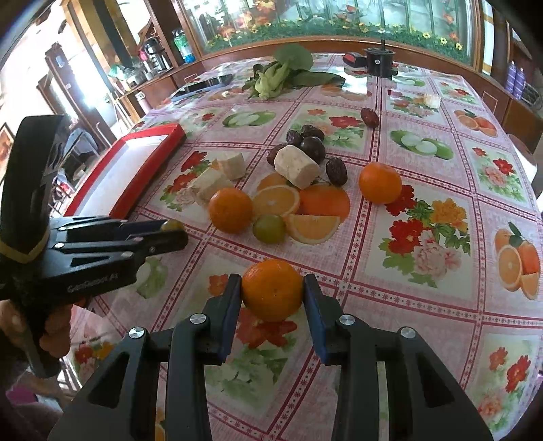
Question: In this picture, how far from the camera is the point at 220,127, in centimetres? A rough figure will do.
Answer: About 28 cm.

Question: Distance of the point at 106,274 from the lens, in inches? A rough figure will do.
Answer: About 3 in.

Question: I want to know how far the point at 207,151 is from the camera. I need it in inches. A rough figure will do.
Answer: About 10 in.

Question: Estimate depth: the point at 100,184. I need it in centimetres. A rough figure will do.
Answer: About 30 cm.

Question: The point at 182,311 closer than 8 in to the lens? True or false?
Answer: True.

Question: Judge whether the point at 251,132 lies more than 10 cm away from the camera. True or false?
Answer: True.

